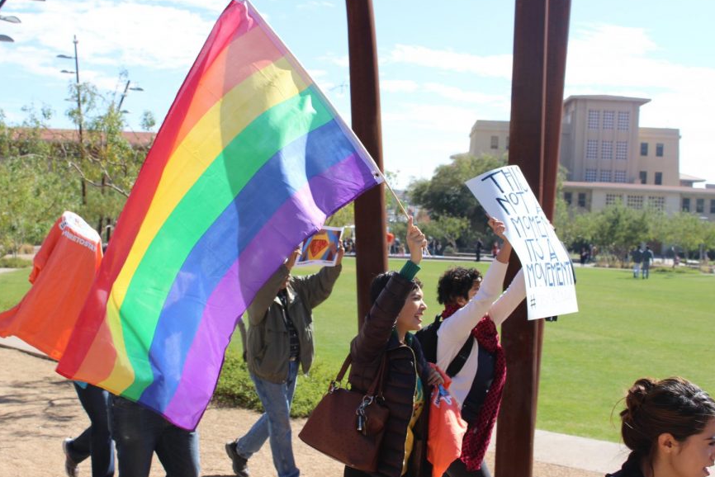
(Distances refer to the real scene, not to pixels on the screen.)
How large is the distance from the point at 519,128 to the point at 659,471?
118 inches

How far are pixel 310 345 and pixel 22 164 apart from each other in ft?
48.0

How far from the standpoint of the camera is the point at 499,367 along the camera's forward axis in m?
4.44

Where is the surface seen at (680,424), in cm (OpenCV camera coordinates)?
(107, 62, 282)

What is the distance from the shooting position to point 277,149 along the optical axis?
3981mm

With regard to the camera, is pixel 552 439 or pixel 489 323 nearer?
pixel 489 323

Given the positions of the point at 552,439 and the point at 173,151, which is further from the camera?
the point at 552,439

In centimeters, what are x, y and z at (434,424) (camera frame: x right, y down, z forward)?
(35, 84, 385)

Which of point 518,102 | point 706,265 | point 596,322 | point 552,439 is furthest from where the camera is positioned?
point 706,265

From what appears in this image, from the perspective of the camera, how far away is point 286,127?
13.2 ft

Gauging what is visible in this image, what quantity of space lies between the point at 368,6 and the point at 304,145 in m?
2.44

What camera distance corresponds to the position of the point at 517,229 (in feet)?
13.4

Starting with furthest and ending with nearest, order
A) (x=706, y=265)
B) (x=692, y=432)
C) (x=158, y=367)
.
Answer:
(x=706, y=265) → (x=158, y=367) → (x=692, y=432)

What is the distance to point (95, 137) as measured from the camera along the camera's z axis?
13.6 m

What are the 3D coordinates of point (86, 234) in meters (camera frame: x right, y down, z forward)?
(-1.68, -0.02, 5.26)

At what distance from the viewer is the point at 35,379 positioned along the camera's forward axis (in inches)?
427

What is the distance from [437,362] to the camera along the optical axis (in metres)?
4.28

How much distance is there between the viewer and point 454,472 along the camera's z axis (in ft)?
14.4

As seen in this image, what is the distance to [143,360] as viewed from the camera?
12.0ft

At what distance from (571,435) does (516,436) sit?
3076mm

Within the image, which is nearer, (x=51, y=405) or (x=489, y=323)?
(x=489, y=323)

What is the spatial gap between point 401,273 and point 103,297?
130cm

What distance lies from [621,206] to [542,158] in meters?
69.5
